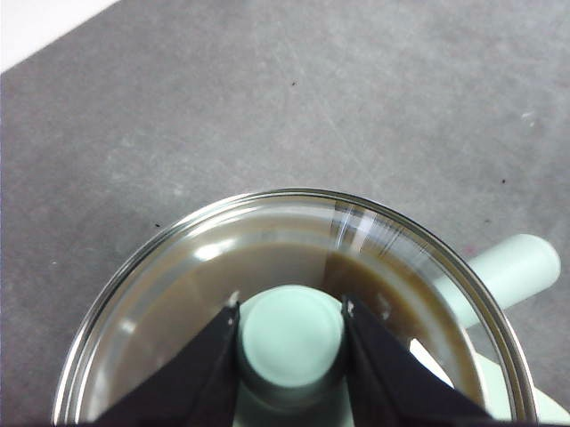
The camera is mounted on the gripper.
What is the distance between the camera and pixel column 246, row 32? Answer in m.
0.506 m
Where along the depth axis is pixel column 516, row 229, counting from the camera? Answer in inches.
14.1 in
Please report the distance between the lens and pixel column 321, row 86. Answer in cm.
45.4 cm
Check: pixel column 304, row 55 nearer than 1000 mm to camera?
Yes
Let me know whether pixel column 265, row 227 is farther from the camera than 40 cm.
No
